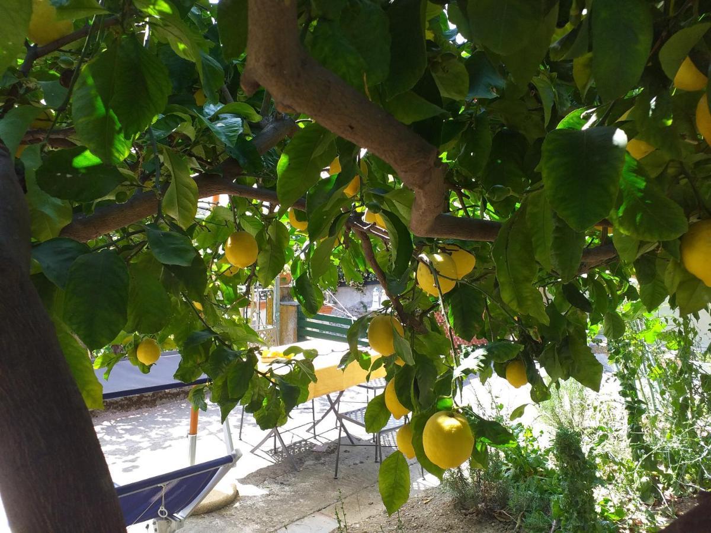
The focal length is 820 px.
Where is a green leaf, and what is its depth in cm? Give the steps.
Pixel: (100, 109)
Edge pixels: (97, 54), (106, 163)
Span in pixels = sqrt((106 - 97)^2 + (163 - 54)^2) = 109 px
Physical span ≈ 12.0 cm
Distance from the camera = focal length * physical span / span in pixels = 820 * 12.0 / 109 = 90.3 cm
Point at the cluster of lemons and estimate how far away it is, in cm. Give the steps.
Pixel: (438, 426)
Edge pixels: (370, 320), (467, 458)
Span in pixels = sqrt((467 - 370)^2 + (458 - 320)^2) = 169 px
Physical span ≈ 24.0 cm
Distance from the camera = focal length * physical span / span in pixels = 820 * 24.0 / 169 = 116.4 cm
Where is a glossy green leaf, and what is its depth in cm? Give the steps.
Pixel: (516, 269)
Edge pixels: (508, 220), (527, 314)
Span in pixels = sqrt((527 - 508)^2 + (314 - 220)^2) = 96 px
Physical span ≈ 11.4 cm
Distance from the camera = focal length * physical span / span in pixels = 820 * 11.4 / 96 = 97.4 cm
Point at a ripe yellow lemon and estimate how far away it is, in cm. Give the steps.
Pixel: (447, 439)
Edge pixels: (443, 411), (452, 468)
Span in pixels = sqrt((452 - 443)^2 + (468 - 411)^2) = 58 px
Physical span ≈ 8.1 cm
Distance from the camera = focal length * physical span / span in pixels = 820 * 8.1 / 58 = 114.5 cm
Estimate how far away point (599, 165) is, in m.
0.767
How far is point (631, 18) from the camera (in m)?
0.784
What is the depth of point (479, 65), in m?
1.117
